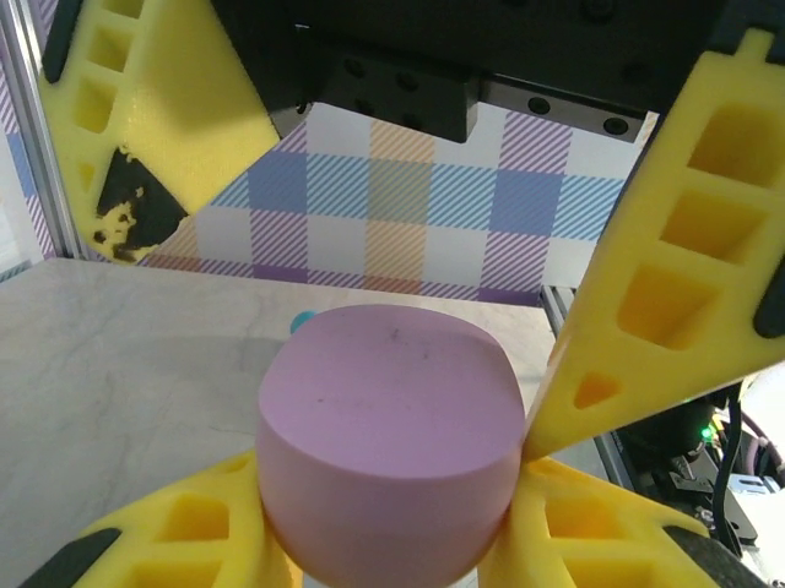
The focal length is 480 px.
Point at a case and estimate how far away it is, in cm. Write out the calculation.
Position in the image: (386, 429)
Edges: (255, 445), (520, 445)
Size in pixels = 520 - 255 = 265 px
Physical size ≈ 3.6 cm
Distance from the camera = focal length · physical size / size in pixels = 480 · 3.6 / 265 = 6.5 cm
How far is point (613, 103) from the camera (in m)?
0.11
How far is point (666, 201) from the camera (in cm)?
6.3
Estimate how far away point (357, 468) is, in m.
0.06
